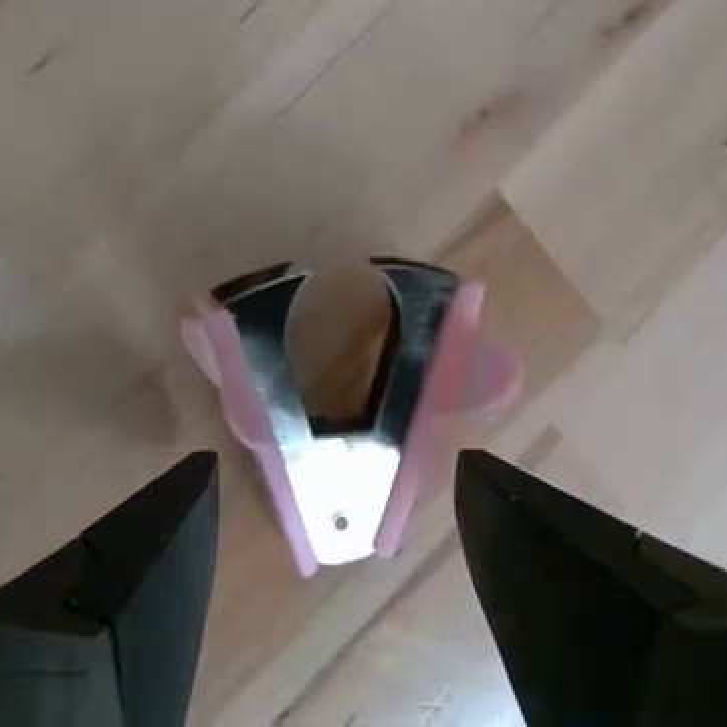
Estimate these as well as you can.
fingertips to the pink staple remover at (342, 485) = 0.6 cm
